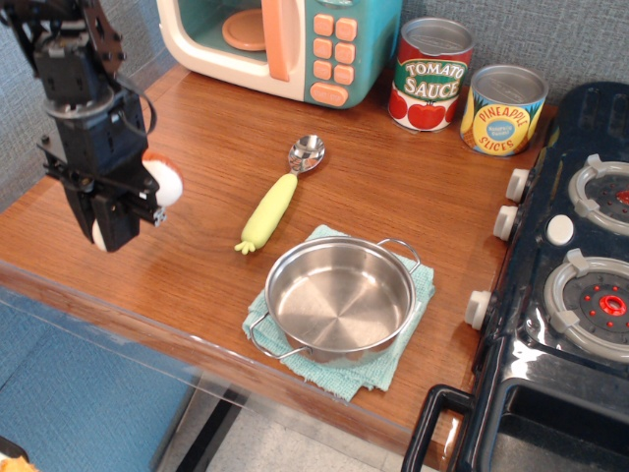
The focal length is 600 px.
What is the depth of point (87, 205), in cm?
40.8
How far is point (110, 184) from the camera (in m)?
0.387
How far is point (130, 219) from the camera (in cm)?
41.8
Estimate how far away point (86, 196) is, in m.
0.404
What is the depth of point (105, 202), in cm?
38.2
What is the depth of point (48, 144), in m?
0.403
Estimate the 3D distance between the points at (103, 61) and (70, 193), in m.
0.102
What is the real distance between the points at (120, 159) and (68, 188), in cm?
4.2
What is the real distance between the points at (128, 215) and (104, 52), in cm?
11.7
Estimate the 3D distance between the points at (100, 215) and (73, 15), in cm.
13.2
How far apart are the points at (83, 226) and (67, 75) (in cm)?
11.7
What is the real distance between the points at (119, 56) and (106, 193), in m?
0.086
